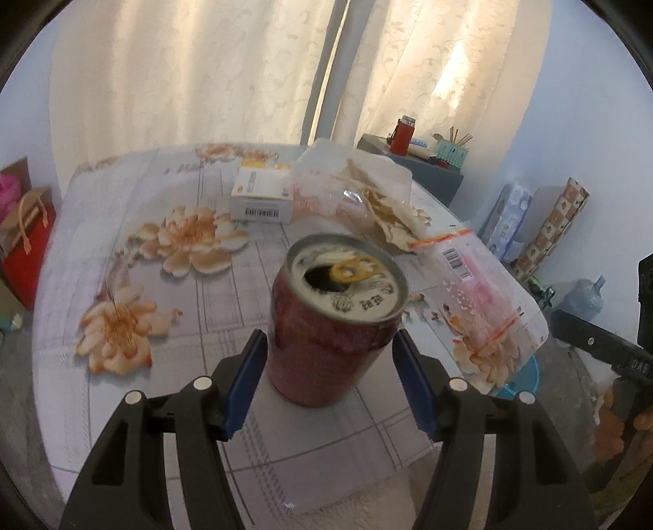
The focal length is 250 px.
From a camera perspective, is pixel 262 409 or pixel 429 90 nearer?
pixel 262 409

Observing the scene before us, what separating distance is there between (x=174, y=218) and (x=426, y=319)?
0.298 m

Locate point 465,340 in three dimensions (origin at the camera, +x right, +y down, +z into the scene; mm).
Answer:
(139, 66, 217)

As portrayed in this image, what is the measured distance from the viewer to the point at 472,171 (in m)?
1.210

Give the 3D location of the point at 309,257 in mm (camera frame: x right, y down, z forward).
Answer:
(-7, -7, 109)

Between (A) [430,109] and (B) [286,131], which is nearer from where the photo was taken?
(B) [286,131]

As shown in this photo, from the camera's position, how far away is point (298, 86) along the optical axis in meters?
0.861

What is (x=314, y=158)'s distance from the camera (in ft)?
0.922

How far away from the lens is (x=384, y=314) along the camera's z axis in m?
0.094

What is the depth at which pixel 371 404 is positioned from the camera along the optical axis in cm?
15.8

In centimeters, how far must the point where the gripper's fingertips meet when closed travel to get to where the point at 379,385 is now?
7.4

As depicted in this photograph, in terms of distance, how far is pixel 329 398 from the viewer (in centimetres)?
13.6

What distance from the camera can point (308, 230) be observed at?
0.287 meters

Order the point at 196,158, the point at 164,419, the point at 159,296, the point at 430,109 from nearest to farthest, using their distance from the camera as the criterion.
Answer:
the point at 164,419 → the point at 159,296 → the point at 196,158 → the point at 430,109

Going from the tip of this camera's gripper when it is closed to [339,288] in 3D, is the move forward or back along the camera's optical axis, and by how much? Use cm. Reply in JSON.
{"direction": "back", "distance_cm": 3.0}

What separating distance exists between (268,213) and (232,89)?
870 millimetres

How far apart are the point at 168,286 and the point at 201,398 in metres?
0.161

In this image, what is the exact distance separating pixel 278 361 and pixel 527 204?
1.619m

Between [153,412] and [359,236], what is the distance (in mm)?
280

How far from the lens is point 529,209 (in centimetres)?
121.3

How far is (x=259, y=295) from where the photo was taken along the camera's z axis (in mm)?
207

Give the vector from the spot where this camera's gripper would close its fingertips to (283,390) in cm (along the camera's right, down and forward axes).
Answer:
(-2.6, 3.6, 0.9)

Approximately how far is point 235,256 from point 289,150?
1.124 feet

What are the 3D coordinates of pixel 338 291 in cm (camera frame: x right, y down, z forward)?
(0.5, 0.7, 9.9)

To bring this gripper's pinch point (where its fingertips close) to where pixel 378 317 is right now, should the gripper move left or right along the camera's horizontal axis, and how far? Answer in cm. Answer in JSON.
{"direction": "right", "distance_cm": 2.0}

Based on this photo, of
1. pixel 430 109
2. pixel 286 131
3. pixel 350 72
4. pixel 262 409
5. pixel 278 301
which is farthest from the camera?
pixel 430 109

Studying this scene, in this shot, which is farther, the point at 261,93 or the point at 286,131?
the point at 286,131
